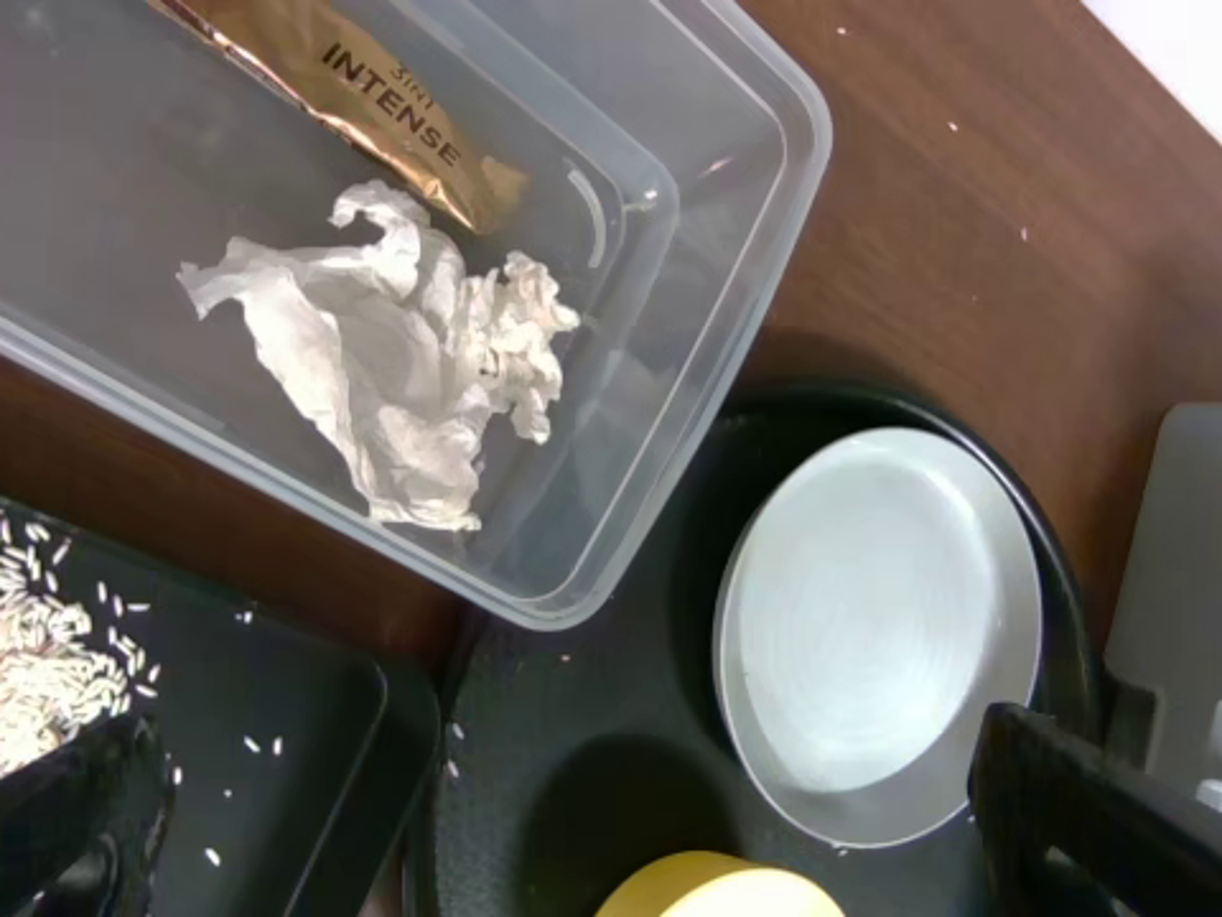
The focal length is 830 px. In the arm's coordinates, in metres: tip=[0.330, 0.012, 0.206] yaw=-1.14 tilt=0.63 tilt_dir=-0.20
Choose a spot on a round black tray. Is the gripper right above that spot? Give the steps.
Round black tray: at (594, 785)
Spot straight below the gripper: (334, 576)
Gap right in the picture ~ 0.103 m
Gap up in the picture ~ -0.087 m
Picture right, in the arm's axes = (cos(yaw), sin(yaw)) = (cos(-1.14), sin(-1.14)) = (0.418, -0.909)
Picture up, in the arm's axes = (-sin(yaw), cos(yaw)) = (0.909, 0.418)
Move = gap right * picture right + gap up * picture up = 0.103 * (0.418, -0.909) + (-0.087) * (0.909, 0.418) = (-0.036, -0.130) m
Target = tip + move = (0.330, 0.012) + (-0.036, -0.130) = (0.294, -0.118) m
Length of the move = sqrt((-0.036)**2 + (-0.130)**2) = 0.135 m
Lined up (within 0.02 m)? 0.135 >= 0.02, so no
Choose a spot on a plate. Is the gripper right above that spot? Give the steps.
Plate: at (877, 602)
Spot straight below the gripper: (334, 576)
Gap right in the picture ~ 0.247 m
Gap up in the picture ~ -0.019 m
Picture right, in the arm's axes = (cos(yaw), sin(yaw)) = (cos(-1.14), sin(-1.14)) = (0.418, -0.909)
Picture up, in the arm's axes = (-sin(yaw), cos(yaw)) = (0.909, 0.418)
Move = gap right * picture right + gap up * picture up = 0.247 * (0.418, -0.909) + (-0.019) * (0.909, 0.418) = (0.086, -0.232) m
Target = tip + move = (0.330, 0.012) + (0.086, -0.232) = (0.416, -0.220) m
Length of the move = sqrt(0.086**2 + (-0.232)**2) = 0.247 m
Lined up (within 0.02 m)? 0.247 >= 0.02, so no
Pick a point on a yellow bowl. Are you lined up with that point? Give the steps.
Yellow bowl: at (724, 880)
Spot straight below the gripper: (334, 576)
Gap right in the picture ~ 0.134 m
Gap up in the picture ~ -0.110 m
Picture right, in the arm's axes = (cos(yaw), sin(yaw)) = (cos(-1.14), sin(-1.14)) = (0.418, -0.909)
Picture up, in the arm's axes = (-sin(yaw), cos(yaw)) = (0.909, 0.418)
Move = gap right * picture right + gap up * picture up = 0.134 * (0.418, -0.909) + (-0.110) * (0.909, 0.418) = (-0.044, -0.168) m
Target = tip + move = (0.330, 0.012) + (-0.044, -0.168) = (0.286, -0.156) m
Length of the move = sqrt((-0.044)**2 + (-0.168)**2) = 0.174 m
Lined up (within 0.02 m)? 0.174 >= 0.02, so no
